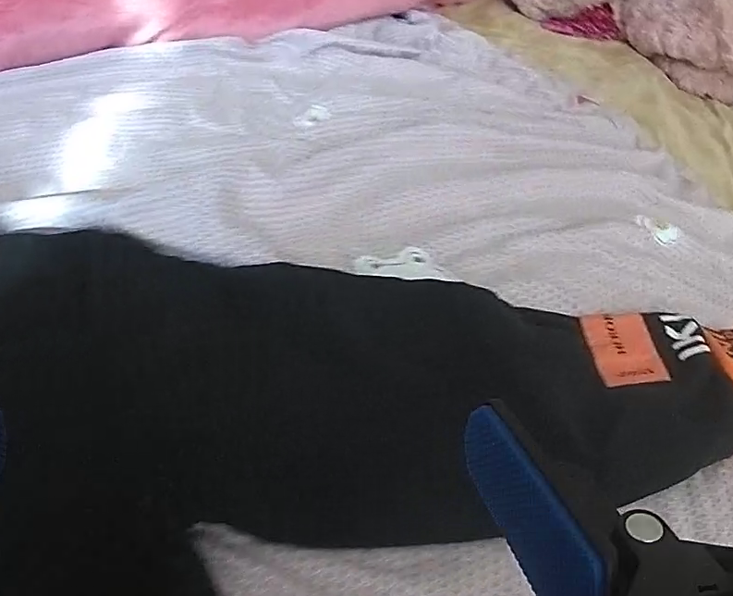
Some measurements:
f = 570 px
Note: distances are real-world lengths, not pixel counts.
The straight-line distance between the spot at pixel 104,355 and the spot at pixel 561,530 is 20.7 cm.
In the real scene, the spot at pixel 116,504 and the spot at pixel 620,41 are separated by 85.7 cm, point to point.
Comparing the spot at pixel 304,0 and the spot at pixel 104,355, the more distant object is the spot at pixel 304,0.
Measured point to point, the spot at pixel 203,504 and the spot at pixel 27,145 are 28.7 cm apart.
